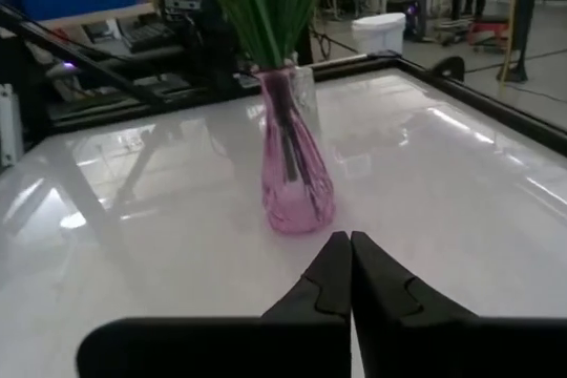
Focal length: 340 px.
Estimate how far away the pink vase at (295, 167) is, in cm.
29.6
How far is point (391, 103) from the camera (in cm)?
56.8
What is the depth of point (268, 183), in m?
0.31
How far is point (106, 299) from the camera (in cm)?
27.9
